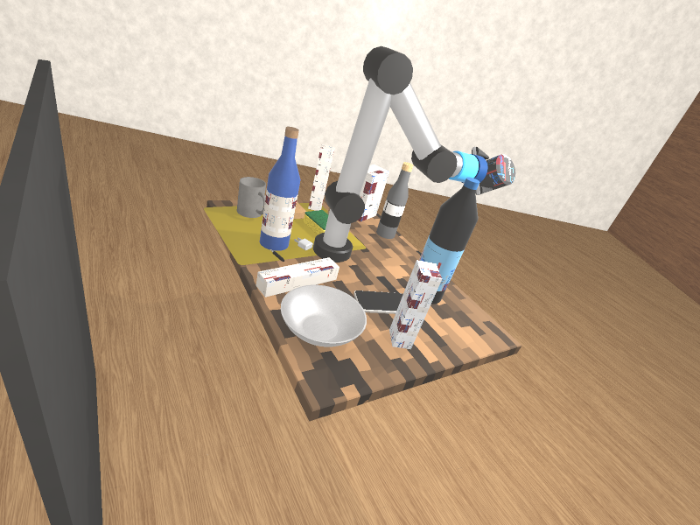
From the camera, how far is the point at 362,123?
870 mm

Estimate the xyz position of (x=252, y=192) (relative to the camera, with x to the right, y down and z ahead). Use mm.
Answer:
(-267, -193, 1078)

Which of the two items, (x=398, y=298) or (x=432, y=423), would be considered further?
(x=432, y=423)

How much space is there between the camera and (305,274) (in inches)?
34.86

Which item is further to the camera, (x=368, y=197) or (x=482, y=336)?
(x=368, y=197)

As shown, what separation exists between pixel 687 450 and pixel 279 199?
6.545 feet

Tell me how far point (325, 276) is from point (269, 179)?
0.260 meters

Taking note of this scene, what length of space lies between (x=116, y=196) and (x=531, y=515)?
2486 mm

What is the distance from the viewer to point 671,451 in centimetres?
163.9

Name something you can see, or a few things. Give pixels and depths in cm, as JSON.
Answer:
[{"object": "box", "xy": [296, 276], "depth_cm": 87.0}, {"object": "phone", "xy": [378, 301], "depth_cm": 91.8}, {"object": "bottle", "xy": [281, 196], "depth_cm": 92.8}, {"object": "mug", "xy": [251, 197], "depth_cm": 108.6}]

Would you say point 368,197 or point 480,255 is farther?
point 480,255

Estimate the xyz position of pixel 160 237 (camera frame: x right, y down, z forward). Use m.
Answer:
(-0.982, -0.129, 2.045)

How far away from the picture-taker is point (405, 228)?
2.856 metres

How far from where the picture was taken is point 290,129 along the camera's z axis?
0.878m

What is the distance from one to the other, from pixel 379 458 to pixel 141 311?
1.082 m

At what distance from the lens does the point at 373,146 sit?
89.8 cm

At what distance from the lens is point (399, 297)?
0.950 meters

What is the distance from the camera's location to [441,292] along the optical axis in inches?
37.96
